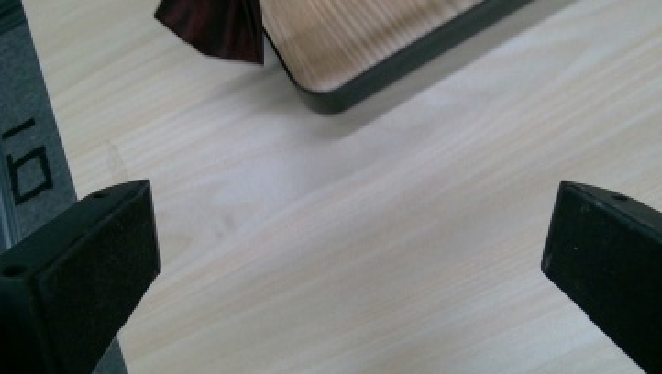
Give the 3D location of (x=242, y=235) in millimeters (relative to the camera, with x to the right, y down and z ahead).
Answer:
(-49, 27, 220)

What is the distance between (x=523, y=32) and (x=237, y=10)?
0.507 feet

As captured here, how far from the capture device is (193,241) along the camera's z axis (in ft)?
0.733

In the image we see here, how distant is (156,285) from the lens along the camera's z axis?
0.221m

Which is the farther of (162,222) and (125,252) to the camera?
(162,222)

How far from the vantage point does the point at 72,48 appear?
0.268 m

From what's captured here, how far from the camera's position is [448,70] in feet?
0.735

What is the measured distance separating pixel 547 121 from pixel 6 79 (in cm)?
133.9

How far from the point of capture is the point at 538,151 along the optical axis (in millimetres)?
208

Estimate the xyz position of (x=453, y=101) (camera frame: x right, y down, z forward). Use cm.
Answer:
(6.7, -4.7, 22.0)

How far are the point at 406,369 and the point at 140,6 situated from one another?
0.913 ft

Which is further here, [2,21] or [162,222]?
[2,21]

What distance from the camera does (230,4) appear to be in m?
0.190

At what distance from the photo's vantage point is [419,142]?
0.714 feet

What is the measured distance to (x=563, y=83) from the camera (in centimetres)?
21.3

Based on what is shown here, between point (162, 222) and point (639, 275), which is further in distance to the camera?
point (162, 222)

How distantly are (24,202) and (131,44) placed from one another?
96.3 cm
